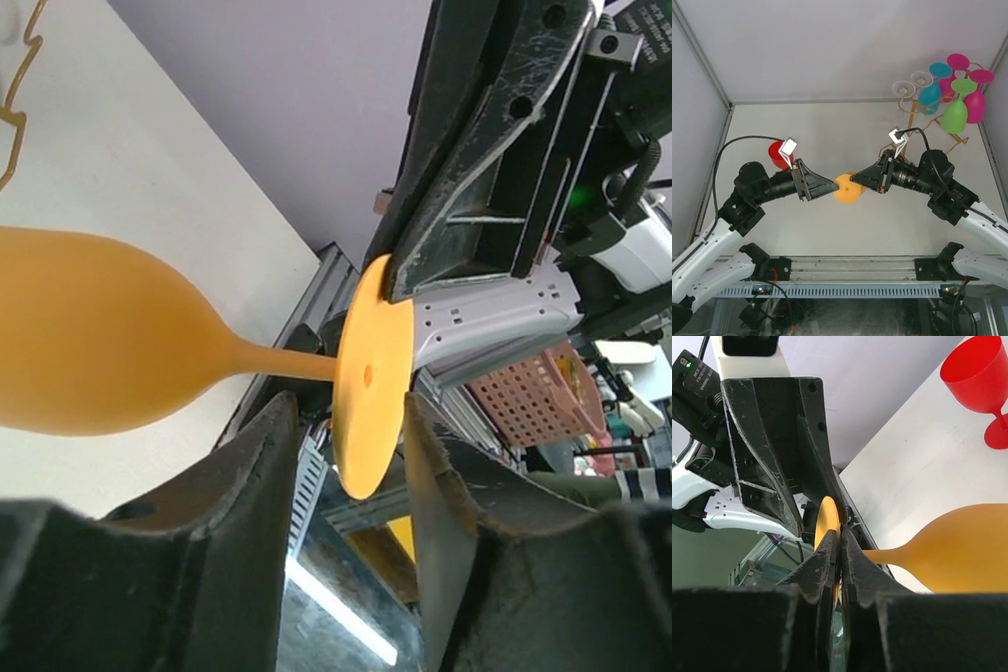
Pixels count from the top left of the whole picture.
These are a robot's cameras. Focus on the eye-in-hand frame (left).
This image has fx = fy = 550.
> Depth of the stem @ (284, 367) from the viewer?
177 mm
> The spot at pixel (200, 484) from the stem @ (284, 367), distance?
93 mm
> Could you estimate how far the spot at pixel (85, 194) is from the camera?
520 mm
